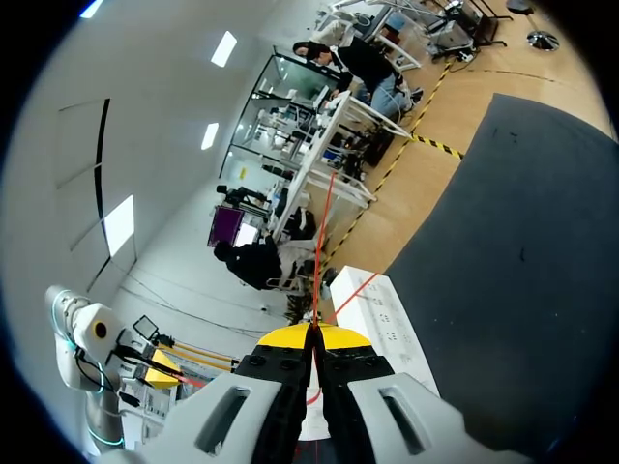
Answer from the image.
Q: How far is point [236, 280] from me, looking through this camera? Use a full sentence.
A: Along the camera's viewing axis, point [236, 280] is 308.1 cm out.
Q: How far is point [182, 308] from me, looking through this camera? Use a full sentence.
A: Along the camera's viewing axis, point [182, 308] is 220.4 cm out.
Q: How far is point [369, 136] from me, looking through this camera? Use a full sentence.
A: Along the camera's viewing axis, point [369, 136] is 230.9 cm out.
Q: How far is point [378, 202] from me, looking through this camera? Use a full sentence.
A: Along the camera's viewing axis, point [378, 202] is 186.3 cm out.
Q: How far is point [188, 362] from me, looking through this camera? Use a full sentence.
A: Along the camera's viewing axis, point [188, 362] is 144.3 cm out.
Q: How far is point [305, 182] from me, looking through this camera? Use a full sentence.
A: Along the camera's viewing axis, point [305, 182] is 176.9 cm out.
